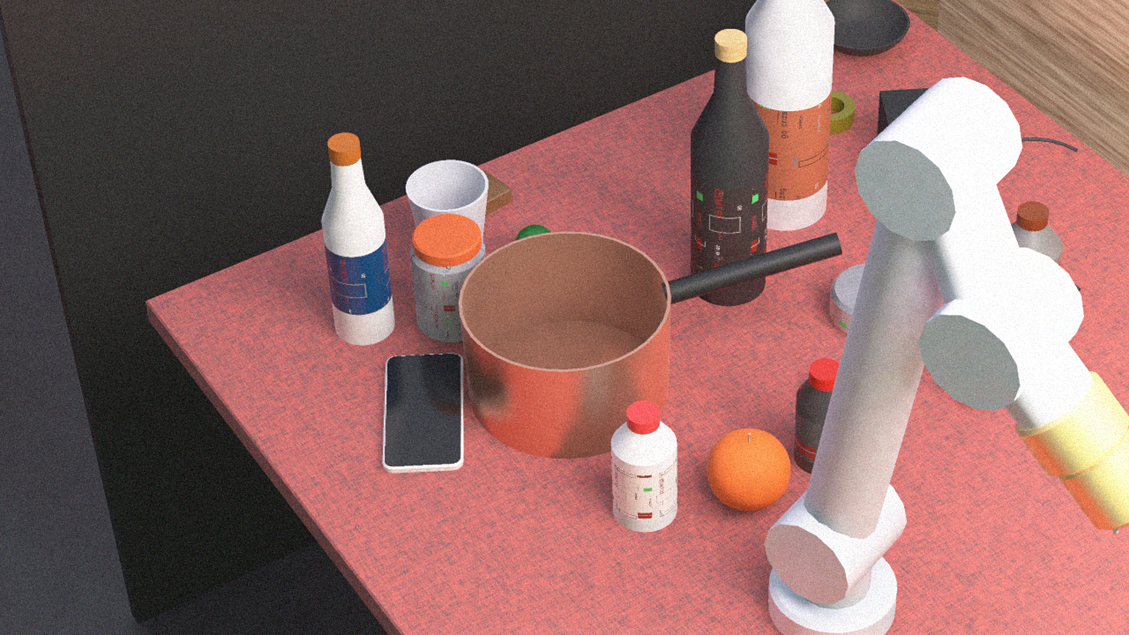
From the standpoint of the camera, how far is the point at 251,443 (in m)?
2.38

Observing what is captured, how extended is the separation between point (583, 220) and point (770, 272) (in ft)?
1.04

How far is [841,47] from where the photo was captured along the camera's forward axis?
2.78m

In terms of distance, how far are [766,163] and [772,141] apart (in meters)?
0.11

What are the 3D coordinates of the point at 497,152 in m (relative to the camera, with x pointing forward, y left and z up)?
(3.054, 0.082, 0.203)

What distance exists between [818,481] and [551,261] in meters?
0.48

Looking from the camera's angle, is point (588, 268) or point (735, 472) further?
point (588, 268)

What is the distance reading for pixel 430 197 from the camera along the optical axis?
255.6 centimetres

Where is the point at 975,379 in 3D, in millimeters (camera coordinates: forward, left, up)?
(1812, -299, -45)

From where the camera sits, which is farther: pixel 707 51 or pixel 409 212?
pixel 707 51

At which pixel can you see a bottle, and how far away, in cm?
[355,250], 239.2 cm

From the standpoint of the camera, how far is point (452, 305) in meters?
2.43

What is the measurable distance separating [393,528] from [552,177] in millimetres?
531

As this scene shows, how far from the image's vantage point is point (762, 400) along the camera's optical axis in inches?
94.28

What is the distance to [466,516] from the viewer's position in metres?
2.29

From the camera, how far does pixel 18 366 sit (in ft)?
11.67

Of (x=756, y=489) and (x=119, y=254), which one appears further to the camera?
(x=119, y=254)

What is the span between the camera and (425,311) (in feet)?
8.04
